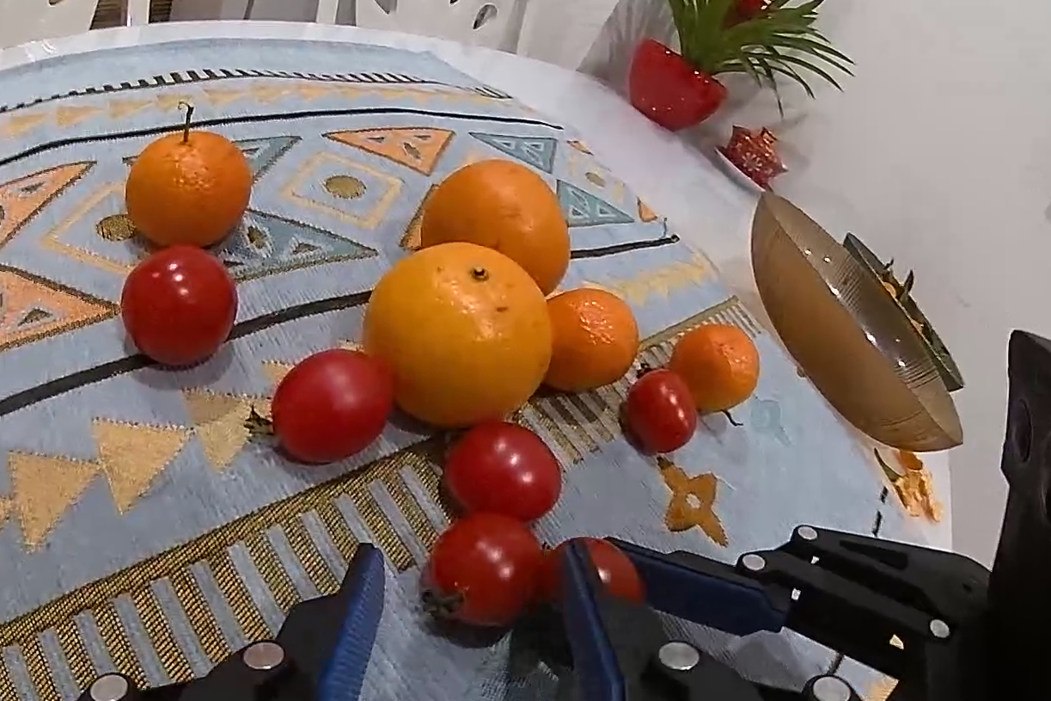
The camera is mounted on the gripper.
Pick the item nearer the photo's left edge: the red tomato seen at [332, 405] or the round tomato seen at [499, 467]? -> the red tomato
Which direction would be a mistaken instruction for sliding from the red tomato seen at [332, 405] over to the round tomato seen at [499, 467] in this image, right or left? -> left
